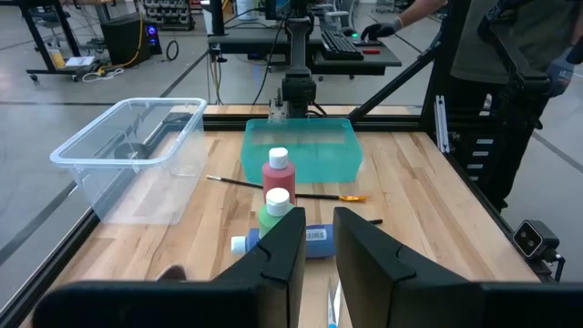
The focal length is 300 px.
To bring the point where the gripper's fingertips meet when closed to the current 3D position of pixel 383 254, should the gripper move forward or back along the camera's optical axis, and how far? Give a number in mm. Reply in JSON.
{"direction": "back", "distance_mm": 40}

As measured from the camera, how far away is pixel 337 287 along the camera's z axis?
1.399ft

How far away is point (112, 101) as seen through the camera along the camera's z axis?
10.474 feet

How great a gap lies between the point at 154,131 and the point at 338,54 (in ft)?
2.642

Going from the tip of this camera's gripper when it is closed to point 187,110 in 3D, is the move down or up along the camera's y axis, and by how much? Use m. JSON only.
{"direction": "up", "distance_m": 0.144}

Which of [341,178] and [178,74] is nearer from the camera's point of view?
[341,178]

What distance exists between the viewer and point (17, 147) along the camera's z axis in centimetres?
241.1

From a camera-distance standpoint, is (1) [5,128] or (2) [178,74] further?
(2) [178,74]

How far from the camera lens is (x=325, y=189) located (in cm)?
61.5

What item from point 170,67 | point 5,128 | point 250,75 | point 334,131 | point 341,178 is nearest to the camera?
point 341,178

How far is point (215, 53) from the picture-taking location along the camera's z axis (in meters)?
1.243

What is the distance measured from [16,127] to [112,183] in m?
3.202

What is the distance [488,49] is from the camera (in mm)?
696

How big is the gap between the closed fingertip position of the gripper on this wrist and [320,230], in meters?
0.353

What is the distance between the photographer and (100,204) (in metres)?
0.495

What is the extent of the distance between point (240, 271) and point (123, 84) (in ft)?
13.961

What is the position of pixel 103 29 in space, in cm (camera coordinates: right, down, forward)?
(-260.4, -188.1, 398.9)

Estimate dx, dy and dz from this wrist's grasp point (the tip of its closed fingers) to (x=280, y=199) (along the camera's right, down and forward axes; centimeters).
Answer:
(-2.6, 1.8, 22.6)

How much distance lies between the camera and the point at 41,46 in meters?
3.643

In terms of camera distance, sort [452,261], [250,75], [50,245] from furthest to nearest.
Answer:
1. [250,75]
2. [50,245]
3. [452,261]

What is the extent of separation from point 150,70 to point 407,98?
11.090 ft

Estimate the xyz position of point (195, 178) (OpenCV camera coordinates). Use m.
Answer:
(-0.206, 0.023, 0.616)

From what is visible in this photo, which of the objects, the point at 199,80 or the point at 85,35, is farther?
the point at 85,35

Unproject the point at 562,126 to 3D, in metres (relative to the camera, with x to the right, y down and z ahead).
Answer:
(2.414, -0.369, 2.623)

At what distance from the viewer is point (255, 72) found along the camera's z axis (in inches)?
149.66

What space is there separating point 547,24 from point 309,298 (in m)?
0.839

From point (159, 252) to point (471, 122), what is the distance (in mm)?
832
